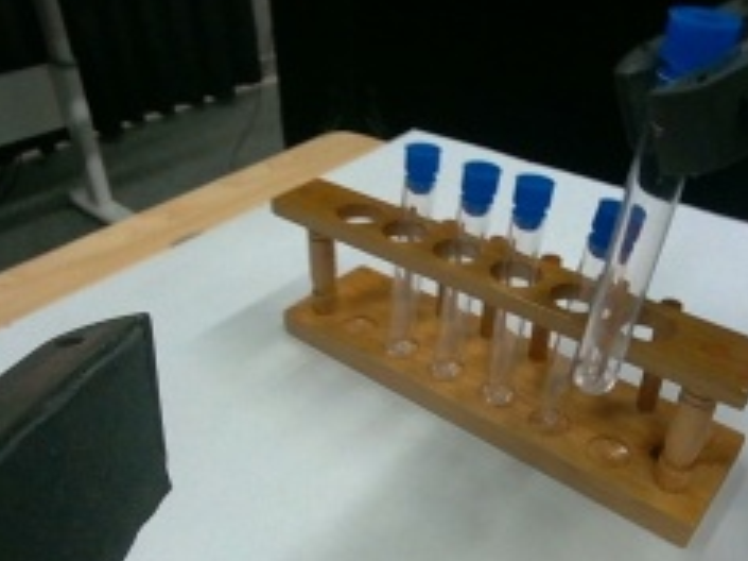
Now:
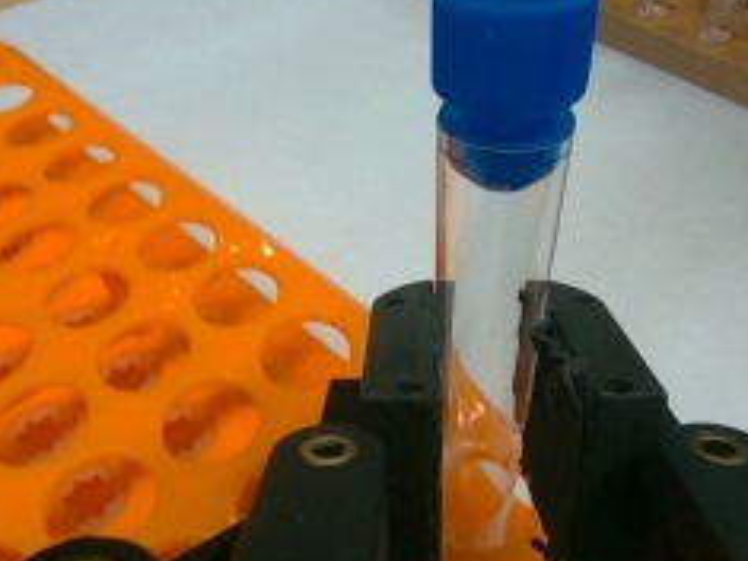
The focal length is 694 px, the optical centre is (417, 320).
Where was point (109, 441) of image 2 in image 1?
out of view
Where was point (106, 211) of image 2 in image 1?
out of view
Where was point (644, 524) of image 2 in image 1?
on the gripper
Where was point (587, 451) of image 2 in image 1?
out of view
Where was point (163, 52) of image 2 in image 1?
out of view
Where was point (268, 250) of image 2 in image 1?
out of view
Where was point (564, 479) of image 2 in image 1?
on the gripper
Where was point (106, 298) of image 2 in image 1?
out of view
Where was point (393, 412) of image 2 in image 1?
on the gripper
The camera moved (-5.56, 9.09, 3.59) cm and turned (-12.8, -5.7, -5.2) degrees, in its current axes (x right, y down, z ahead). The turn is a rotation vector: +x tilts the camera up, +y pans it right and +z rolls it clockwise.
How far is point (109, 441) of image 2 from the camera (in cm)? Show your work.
Same point in image 1: out of view, so can't triangulate
Estimated depth ≈ 12.3 cm
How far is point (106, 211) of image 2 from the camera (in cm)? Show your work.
Same point in image 1: out of view, so can't triangulate
Estimated depth ≈ 16.7 cm
